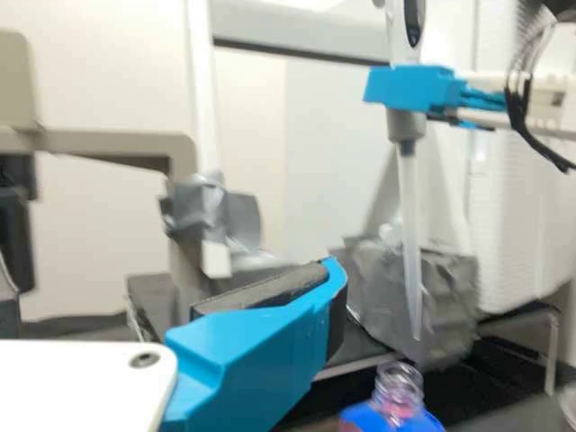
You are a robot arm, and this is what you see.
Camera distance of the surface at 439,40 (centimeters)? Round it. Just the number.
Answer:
49
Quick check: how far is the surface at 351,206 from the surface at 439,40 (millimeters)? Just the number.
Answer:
261
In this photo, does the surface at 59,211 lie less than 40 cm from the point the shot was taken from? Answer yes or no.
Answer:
No
